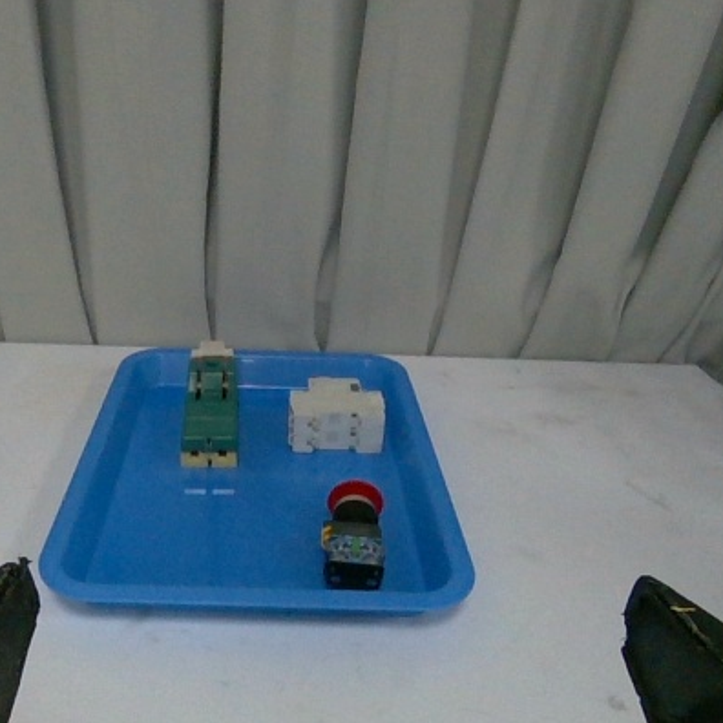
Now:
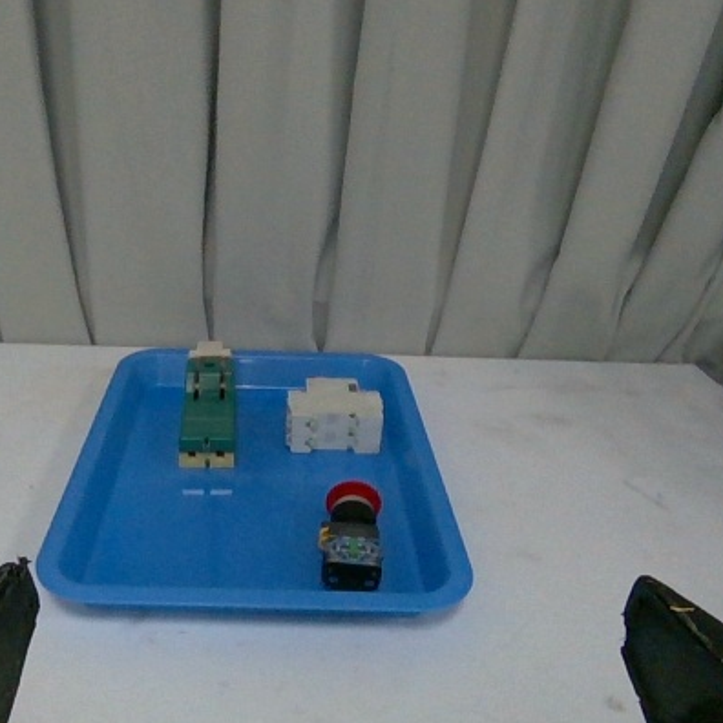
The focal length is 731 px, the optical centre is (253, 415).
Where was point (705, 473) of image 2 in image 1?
[707, 474]
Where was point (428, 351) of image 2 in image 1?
[429, 351]
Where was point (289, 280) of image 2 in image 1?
[291, 280]
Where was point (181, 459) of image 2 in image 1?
[183, 458]
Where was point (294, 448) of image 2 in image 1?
[297, 447]
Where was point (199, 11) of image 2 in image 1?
[202, 12]
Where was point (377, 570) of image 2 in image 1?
[379, 569]
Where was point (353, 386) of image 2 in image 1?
[355, 386]
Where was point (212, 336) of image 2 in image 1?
[214, 336]
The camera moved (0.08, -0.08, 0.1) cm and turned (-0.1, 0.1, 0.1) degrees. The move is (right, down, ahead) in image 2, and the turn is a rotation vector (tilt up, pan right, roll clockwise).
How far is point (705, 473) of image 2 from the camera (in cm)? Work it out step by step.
Match in image 1: (707, 474)
Lens distortion: small
Corrected for the turn = (707, 474) rotated by (0.1, -0.1, -0.1) degrees = (705, 472)
Shift in y = 472 − 473 = -1 px, too small to triangulate
Depth ≈ 59.5 cm
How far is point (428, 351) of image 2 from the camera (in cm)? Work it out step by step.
Match in image 1: (429, 351)
Lens distortion: small
Corrected for the turn = (429, 351) rotated by (0.1, -0.1, -0.1) degrees = (428, 349)
Shift in y = 349 − 351 = -2 px, too small to triangulate
Depth ≈ 75.2 cm
